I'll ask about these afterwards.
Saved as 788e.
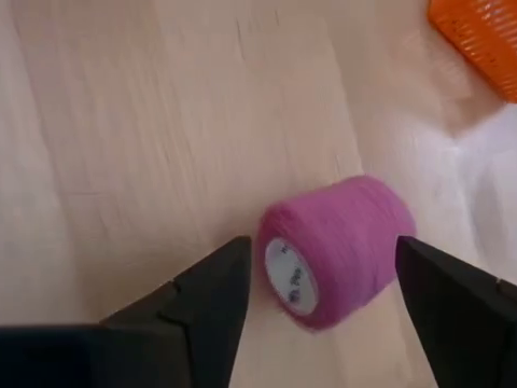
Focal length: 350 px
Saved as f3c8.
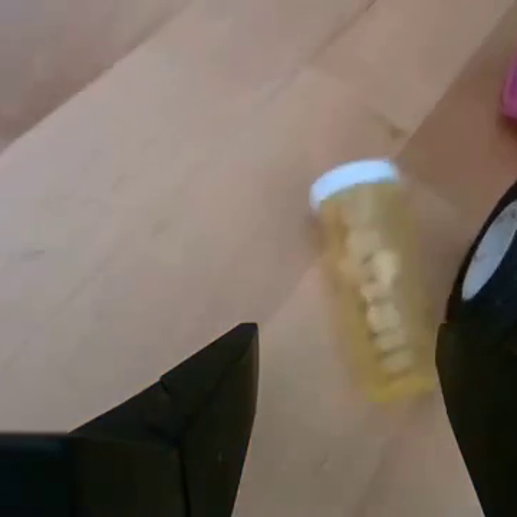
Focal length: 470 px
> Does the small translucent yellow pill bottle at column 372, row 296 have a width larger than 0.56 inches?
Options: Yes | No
Yes
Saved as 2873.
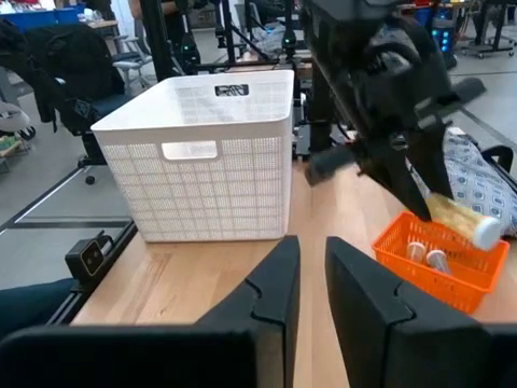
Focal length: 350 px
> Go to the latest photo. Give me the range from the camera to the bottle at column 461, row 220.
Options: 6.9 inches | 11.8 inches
11.8 inches
